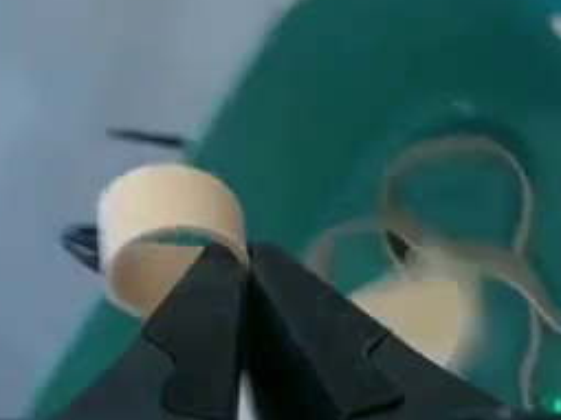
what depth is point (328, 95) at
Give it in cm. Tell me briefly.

The camera is separated from point (328, 95) by 25 centimeters.

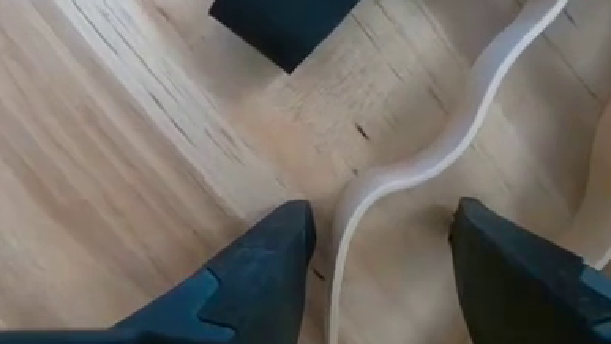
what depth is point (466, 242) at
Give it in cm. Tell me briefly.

The camera is separated from point (466, 242) by 9 centimeters.

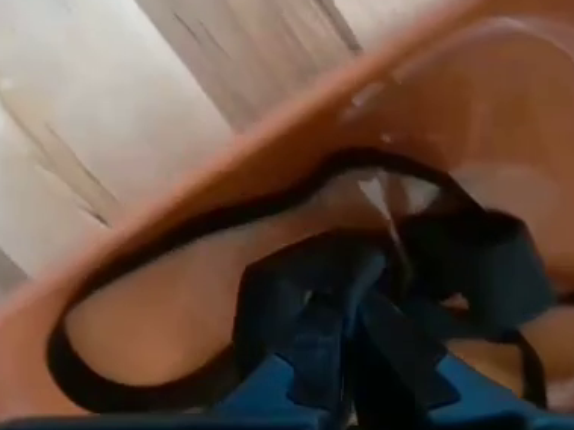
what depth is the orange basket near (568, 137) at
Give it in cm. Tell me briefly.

The camera is separated from the orange basket near (568, 137) by 14 centimeters.

